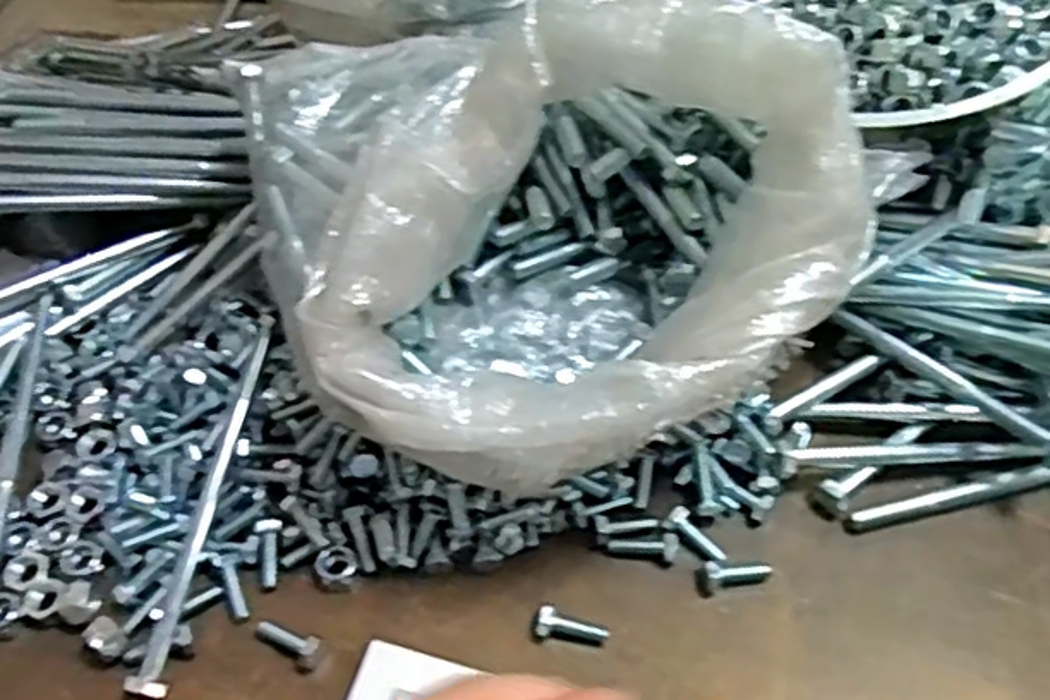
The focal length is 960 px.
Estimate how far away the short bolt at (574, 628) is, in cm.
41.4
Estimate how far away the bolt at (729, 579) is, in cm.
42.7
